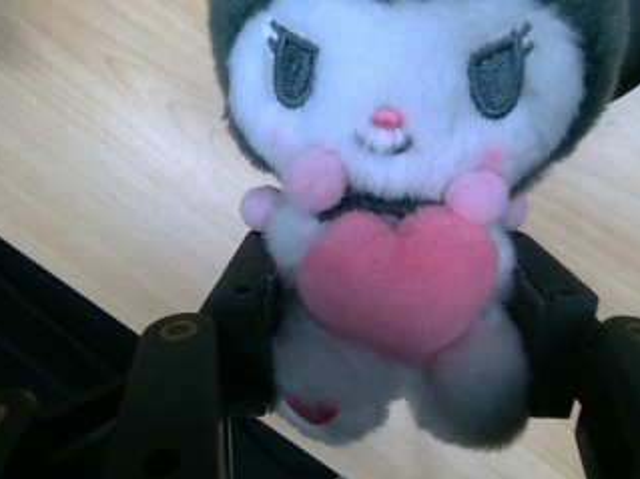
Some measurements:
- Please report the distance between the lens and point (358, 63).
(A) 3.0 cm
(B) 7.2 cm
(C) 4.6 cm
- B
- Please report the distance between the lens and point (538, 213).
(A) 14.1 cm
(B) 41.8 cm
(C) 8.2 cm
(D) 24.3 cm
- D
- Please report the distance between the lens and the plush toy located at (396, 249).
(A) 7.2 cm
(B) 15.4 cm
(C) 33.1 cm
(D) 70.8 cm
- A
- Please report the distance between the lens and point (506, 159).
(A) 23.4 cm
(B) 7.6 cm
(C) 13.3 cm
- B
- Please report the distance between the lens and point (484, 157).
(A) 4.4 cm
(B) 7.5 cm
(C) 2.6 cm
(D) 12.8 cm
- B
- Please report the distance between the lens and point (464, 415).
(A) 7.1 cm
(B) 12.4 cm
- A
